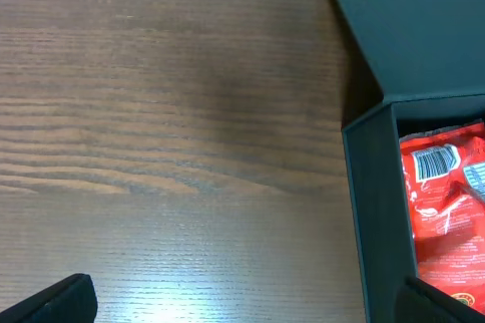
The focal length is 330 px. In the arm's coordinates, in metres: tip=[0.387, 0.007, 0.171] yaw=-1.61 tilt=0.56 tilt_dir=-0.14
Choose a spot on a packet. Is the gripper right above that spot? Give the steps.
Packet: pixel (463, 210)
Going straight down, the gripper lands at: (226, 240)
Error right in the picture ≈ 0.159 m
Error up in the picture ≈ 0.027 m
Picture right, in the arm's axes = (cos(yaw), sin(yaw)) = (cos(-1.61), sin(-1.61)) = (-0.039, -0.999)
Picture up, in the arm's axes = (-sin(yaw), cos(yaw)) = (0.999, -0.039)
Move = error right × picture right + error up × picture up = 0.159 × (-0.039, -0.999) + 0.027 × (0.999, -0.039) = (0.021, -0.160) m
New position = tip + move = (0.387, 0.007) + (0.021, -0.160) = (0.408, -0.153) m
Distance to move = √(0.021² + (-0.160)²) = 0.161 m
Lined up (within 0.02 m)? 0.161 ≥ 0.02, so no
